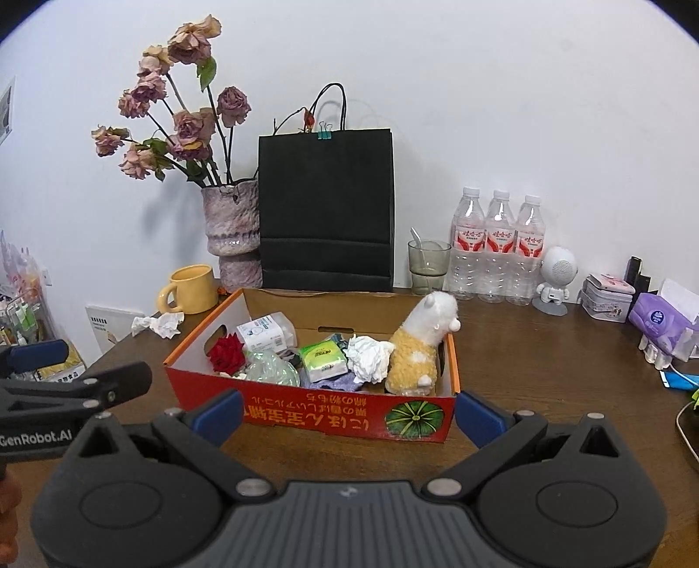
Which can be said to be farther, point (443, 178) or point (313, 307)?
point (443, 178)

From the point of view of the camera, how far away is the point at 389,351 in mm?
391

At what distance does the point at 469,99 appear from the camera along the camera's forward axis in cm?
50.4

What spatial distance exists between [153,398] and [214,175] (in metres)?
0.431

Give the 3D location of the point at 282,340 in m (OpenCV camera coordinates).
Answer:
(-0.099, 0.037, 0.469)

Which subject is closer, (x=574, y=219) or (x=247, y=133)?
(x=574, y=219)

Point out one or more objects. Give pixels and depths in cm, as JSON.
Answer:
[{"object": "yellow mug", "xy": [188, 289], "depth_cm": 59.2}, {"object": "plush alpaca", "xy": [419, 349], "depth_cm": 38.3}, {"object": "green tissue pack", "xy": [323, 360], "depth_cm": 39.5}, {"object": "crumpled white tissue", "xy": [157, 326], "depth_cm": 54.8}, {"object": "red cardboard box", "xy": [279, 406], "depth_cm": 33.2}]

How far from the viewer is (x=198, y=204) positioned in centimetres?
74.6

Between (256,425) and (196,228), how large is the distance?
2.069 feet

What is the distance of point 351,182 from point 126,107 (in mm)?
489

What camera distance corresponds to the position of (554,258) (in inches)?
21.73

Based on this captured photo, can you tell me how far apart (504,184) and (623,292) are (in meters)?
0.357

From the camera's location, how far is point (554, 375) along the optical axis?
0.418 metres

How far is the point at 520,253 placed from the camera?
1.887 feet

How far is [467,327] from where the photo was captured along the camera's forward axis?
55.3 cm

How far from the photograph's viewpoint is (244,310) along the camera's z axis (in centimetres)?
54.4

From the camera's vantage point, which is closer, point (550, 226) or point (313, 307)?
point (313, 307)

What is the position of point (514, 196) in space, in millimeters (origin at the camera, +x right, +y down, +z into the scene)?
(336, -242, 574)
